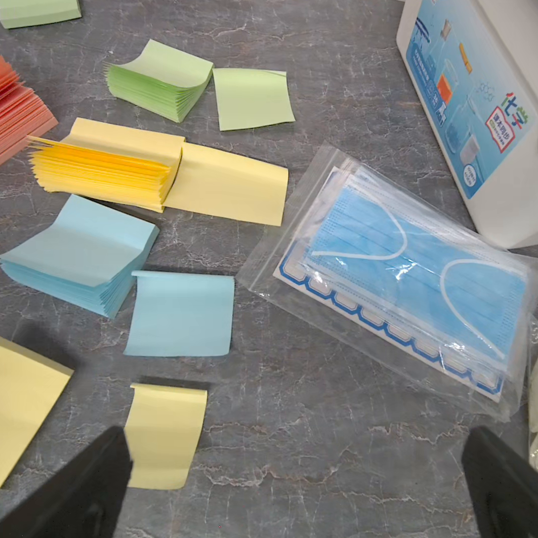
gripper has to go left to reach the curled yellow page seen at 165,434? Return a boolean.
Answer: true
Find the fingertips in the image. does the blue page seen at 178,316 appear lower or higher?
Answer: higher
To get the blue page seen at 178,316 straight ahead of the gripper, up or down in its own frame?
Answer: down
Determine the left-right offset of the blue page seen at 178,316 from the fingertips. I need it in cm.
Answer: left 9.6
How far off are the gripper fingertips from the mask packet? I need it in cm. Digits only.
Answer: 22.0
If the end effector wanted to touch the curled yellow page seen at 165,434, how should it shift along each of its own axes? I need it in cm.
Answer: left 9.3; down 12.8; forward 10.0
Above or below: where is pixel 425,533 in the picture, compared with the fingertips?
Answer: below
